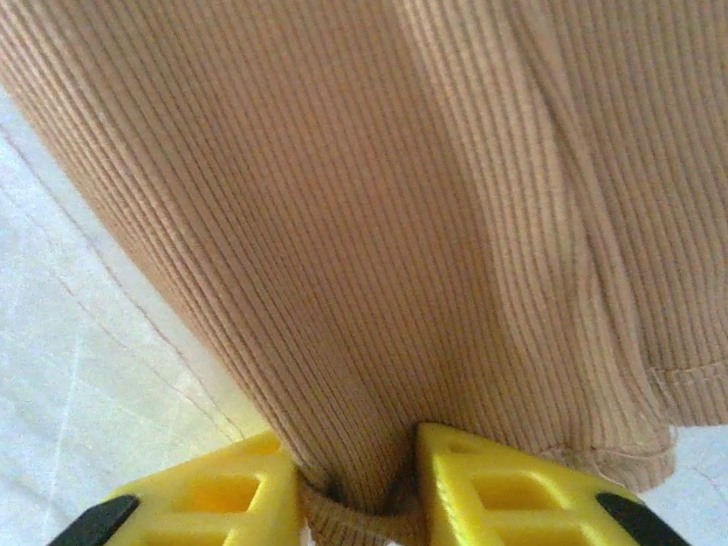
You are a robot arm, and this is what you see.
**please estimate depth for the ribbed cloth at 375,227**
Somewhere near 7 centimetres.

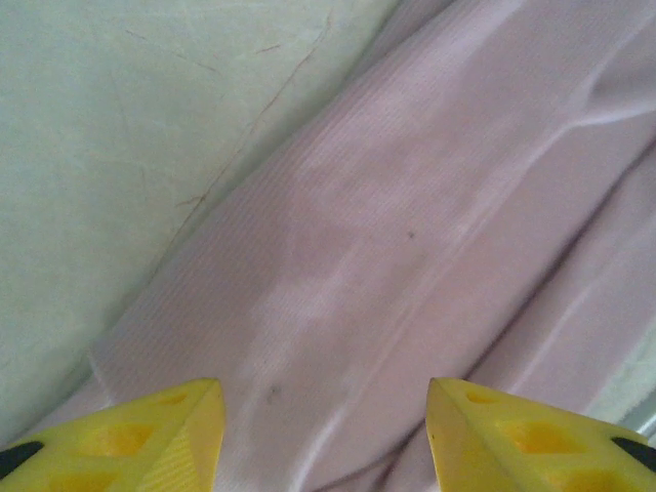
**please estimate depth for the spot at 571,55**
Somewhere near 14 centimetres.

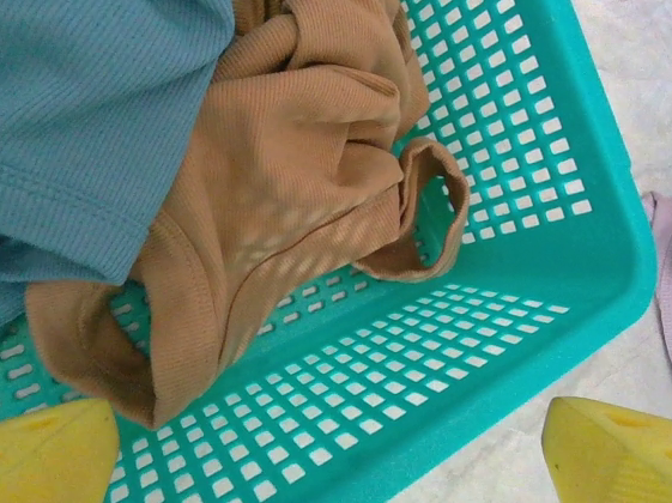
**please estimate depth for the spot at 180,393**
Somewhere near 18 centimetres.

